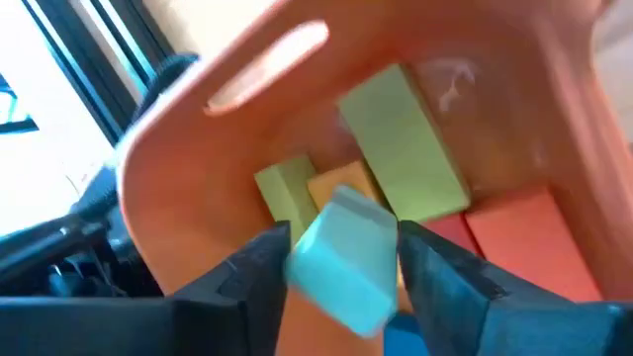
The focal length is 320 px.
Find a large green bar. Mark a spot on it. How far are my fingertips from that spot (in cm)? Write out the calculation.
Where the fingertips would meet: at (348, 236), depth ≈ 11.0 cm
Large green bar: at (406, 157), depth ≈ 12.7 cm
Ahead = object depth − fingertip depth = 12.7 − 11.0 = 1.7 cm
Right of the fingertips ≈ 2.4 cm
Down from the fingertips ≈ -2.8 cm
Total distance = √(ahead² + right² + down²) = √(1.7² + 2.4² + (-2.8)²) = 4.1 cm
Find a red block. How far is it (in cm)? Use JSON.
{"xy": [519, 242], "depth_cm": 11.8}
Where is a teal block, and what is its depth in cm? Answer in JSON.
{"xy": [345, 259], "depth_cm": 8.2}
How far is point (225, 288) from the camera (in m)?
0.06
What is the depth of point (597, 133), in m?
0.11
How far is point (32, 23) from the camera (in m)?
0.21
